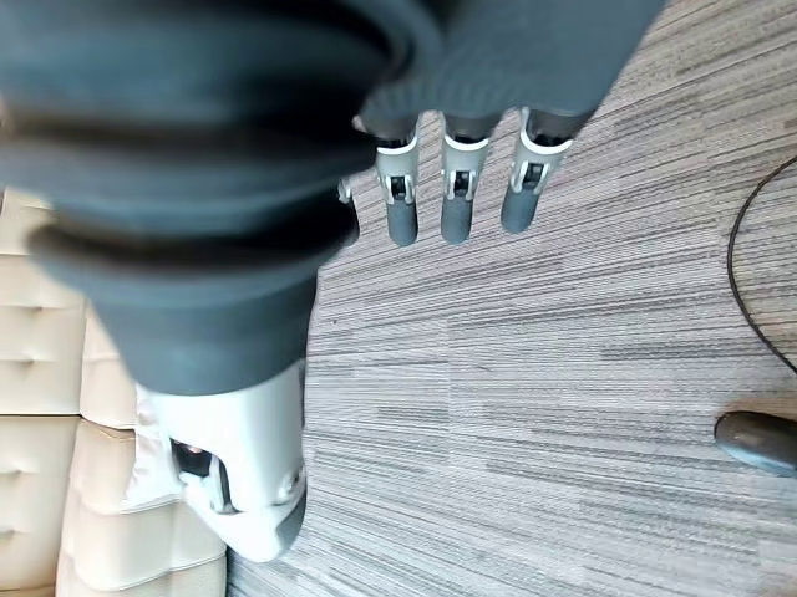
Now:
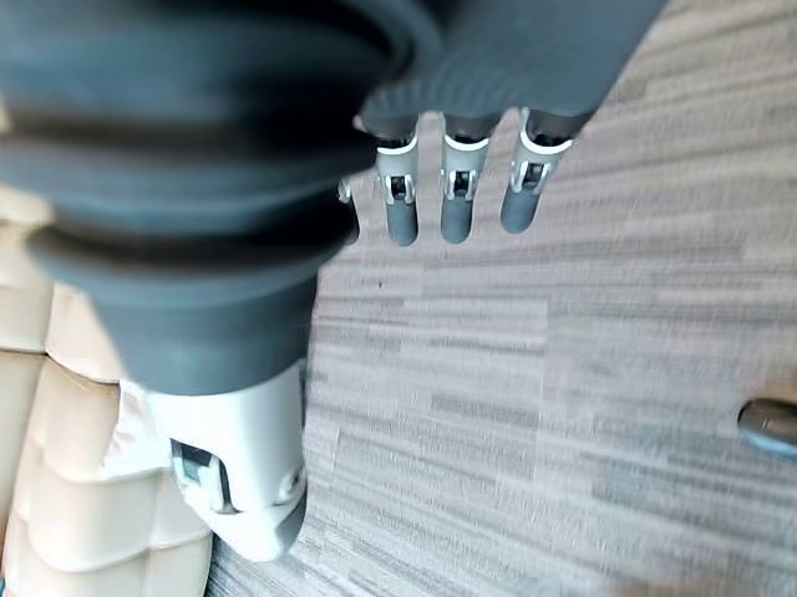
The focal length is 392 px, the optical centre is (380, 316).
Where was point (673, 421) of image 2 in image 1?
[532, 401]
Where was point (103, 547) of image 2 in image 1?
[133, 569]
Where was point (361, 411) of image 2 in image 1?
[328, 429]
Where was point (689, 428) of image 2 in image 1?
[543, 405]
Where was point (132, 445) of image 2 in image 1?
[147, 477]
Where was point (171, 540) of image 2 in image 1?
[189, 562]
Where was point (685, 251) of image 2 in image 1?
[524, 271]
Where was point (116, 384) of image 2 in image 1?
[132, 430]
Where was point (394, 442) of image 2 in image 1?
[353, 451]
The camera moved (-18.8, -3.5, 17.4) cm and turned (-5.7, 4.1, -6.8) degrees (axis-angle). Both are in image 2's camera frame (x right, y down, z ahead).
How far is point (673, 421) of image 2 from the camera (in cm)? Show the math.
In image 1: (532, 401)
Lens distortion: small
Corrected for the turn = (532, 401) rotated by (5.7, -4.1, 6.8) degrees = (490, 374)
Shift in x = 490 - 673 = -183 px
Pixels from centre = 490 - 380 = 110 px
Depth = (focal length * move right - pixels from centre * move ahead) / shift = (392 * (-18.8) - 110 * 17.4) / (-183) = (-7369.6 - 1914) / (-183) = -9283.6 / (-183) = 50.7 cm
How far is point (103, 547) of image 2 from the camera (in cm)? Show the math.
In image 1: (133, 569)
Lens distortion: small
Corrected for the turn = (133, 569) rotated by (5.7, -4.1, 6.8) degrees = (81, 496)
Shift in y = 496 - 547 = -51 px
Pixels from centre = 496 - 316 = 180 px
Depth = (focal length * move down - pixels from centre * move ahead) / shift = (392 * (-3.5) - 180 * 17.4) / (-51) = (-1372 - 3132) / (-51) = -4504 / (-51) = 88.3 cm
